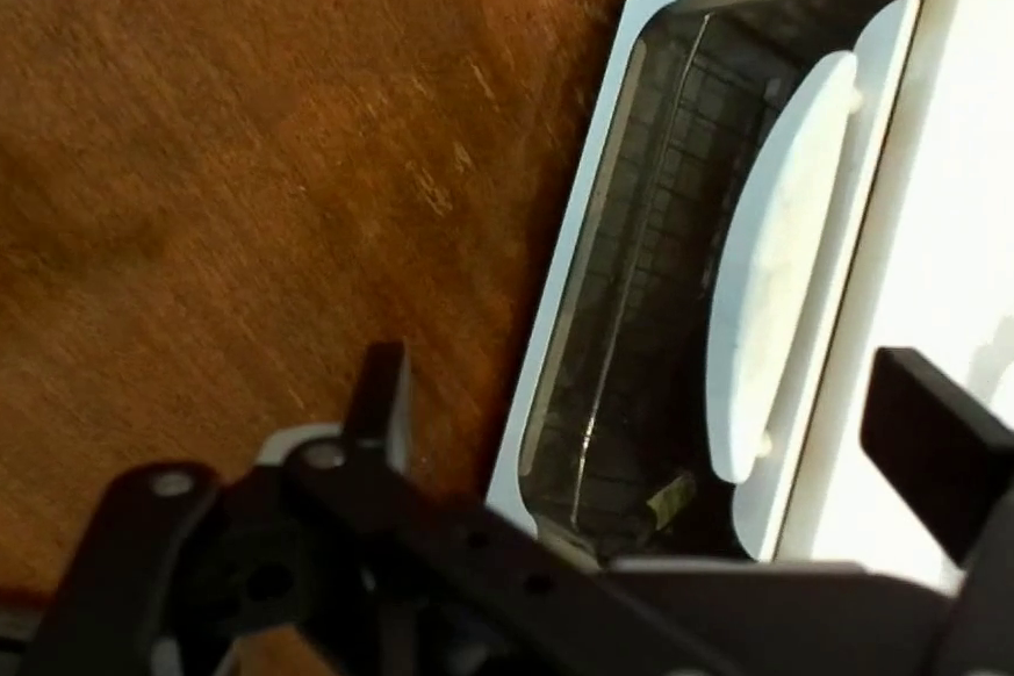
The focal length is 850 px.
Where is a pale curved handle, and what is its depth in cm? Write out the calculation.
Location: (774, 237)
Edge pixels: (713, 466), (820, 59)
Apparent span = sqrt((820 - 713)**2 + (466 - 59)**2) = 421 px
Real span ~ 13.4 cm
Depth = focal length * real span / apparent span = 850 * 13.4 / 421 = 27.1 cm
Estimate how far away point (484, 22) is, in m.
0.430
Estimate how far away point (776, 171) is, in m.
0.262
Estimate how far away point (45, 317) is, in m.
0.341
